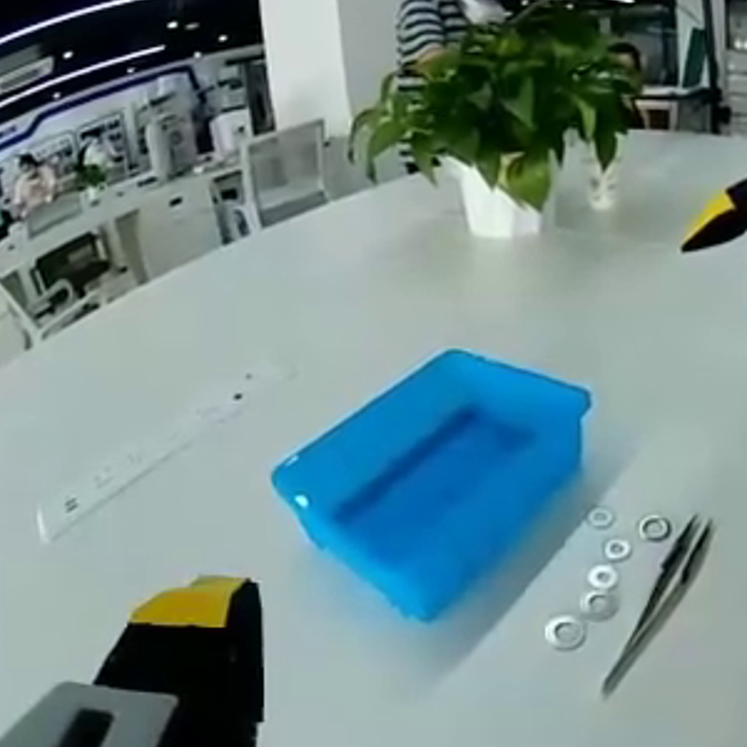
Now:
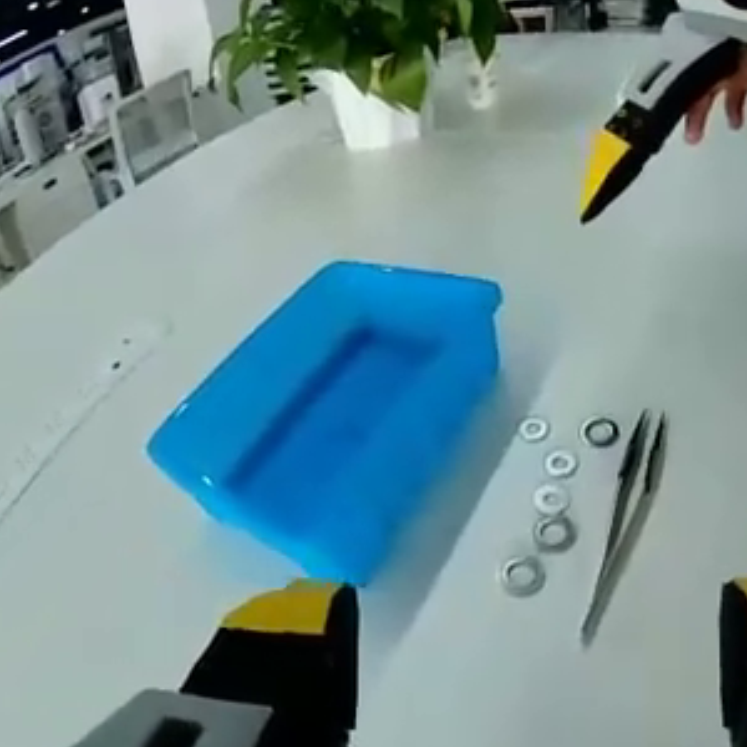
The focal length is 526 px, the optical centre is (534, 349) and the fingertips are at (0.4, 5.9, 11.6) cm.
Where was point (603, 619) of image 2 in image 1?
[624, 679]
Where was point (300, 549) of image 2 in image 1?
[388, 581]
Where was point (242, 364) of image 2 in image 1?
[363, 423]
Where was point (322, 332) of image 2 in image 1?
[434, 408]
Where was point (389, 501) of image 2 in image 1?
[472, 556]
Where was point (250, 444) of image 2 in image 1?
[359, 489]
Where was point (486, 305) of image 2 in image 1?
[577, 409]
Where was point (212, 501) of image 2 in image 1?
[318, 530]
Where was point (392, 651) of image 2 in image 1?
[441, 680]
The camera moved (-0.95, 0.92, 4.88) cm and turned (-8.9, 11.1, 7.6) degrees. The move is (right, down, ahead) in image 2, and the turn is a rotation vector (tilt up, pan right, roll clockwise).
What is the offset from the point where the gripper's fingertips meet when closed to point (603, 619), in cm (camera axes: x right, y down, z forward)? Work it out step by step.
In image 1: (624, 679)
Lens distortion: too large to triangulate
Estimated depth ≈ 18.4 cm
Right of the camera ≈ 2.7 cm
Down from the camera ≈ 10.5 cm
From the fingertips = (right, down, depth) − fingertips = (2.7, 10.5, 18.4) − (0.4, 5.9, 11.6) = (2.3, 4.6, 6.8) cm
Between the fingers? no
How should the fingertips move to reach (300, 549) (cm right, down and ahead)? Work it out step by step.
In image 1: (388, 581)
Lens distortion: too large to triangulate
Estimated depth ≈ 16.5 cm
Right of the camera ≈ -8.4 cm
Down from the camera ≈ 7.1 cm
From the fingertips = (right, down, depth) − fingertips = (-8.4, 7.1, 16.5) − (0.4, 5.9, 11.6) = (-8.8, 1.2, 4.9) cm
Between the fingers? no
